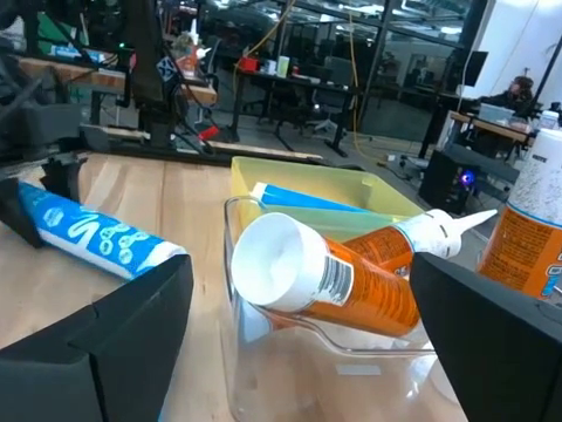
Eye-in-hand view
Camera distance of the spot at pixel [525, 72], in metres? 3.701 metres
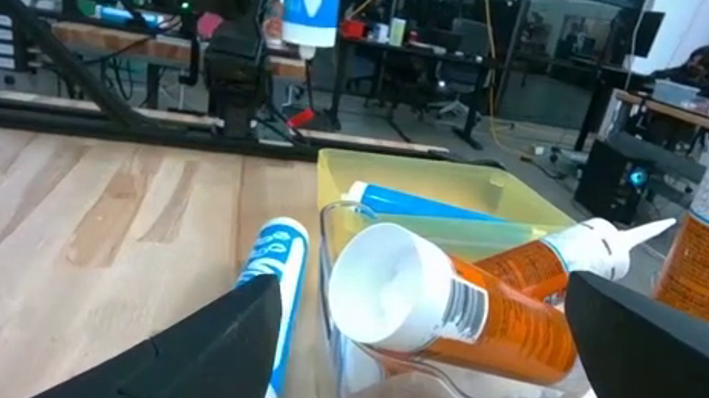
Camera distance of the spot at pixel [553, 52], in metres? 4.798 metres
